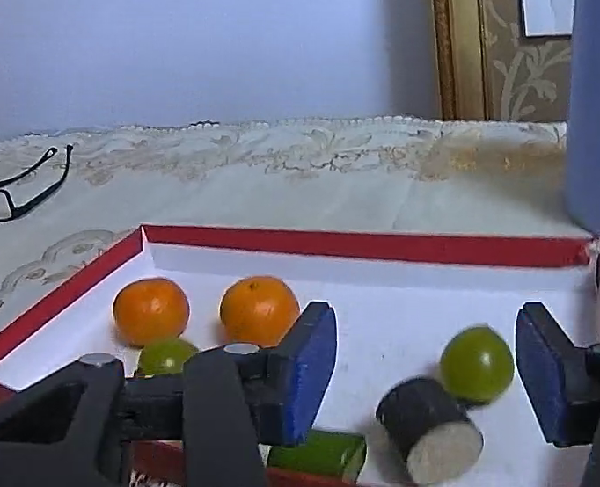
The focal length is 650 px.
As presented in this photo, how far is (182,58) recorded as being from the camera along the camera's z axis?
1.081 m

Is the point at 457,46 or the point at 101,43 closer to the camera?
the point at 457,46

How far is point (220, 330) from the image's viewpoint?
1.262ft

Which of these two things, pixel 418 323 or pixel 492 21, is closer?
pixel 418 323

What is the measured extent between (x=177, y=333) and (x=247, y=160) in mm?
327

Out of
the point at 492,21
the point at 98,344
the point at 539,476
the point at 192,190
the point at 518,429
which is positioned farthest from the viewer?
the point at 492,21

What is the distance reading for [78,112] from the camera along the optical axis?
116.0cm

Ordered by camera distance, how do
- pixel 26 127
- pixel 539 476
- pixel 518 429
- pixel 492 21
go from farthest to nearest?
1. pixel 26 127
2. pixel 492 21
3. pixel 518 429
4. pixel 539 476

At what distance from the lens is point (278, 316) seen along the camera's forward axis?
1.144ft

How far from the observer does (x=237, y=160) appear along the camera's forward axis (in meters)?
0.680

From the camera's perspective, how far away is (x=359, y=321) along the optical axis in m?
0.372

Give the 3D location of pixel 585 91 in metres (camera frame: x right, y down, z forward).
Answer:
(0.190, -0.100, 0.402)

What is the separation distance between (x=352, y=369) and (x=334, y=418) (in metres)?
0.037

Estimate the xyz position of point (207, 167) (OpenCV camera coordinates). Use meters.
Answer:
(-0.095, -0.075, 0.662)

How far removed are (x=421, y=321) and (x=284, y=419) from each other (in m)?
0.273

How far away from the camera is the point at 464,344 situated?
0.940 feet

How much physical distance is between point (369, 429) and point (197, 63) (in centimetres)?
90.0

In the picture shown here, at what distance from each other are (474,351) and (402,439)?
0.060m

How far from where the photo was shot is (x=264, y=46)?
3.426 ft

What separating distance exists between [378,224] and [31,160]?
0.532 meters

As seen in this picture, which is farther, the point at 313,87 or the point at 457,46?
the point at 313,87

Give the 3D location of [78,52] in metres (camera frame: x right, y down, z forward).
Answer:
(-0.412, -0.330, 1.113)

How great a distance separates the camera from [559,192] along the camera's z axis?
49.1 cm
